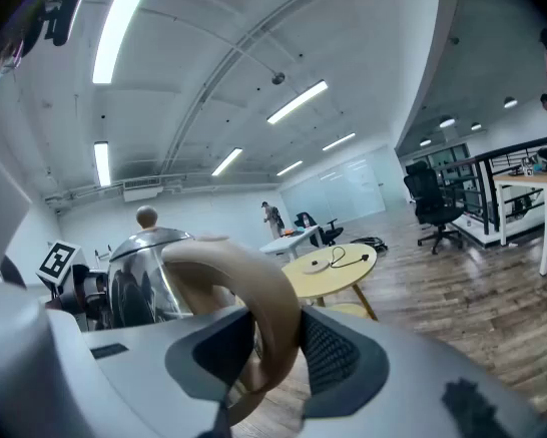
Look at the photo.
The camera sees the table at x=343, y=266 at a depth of 0.70 meters.
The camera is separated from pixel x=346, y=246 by 0.96 meters.
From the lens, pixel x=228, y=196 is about 5.54 meters away.
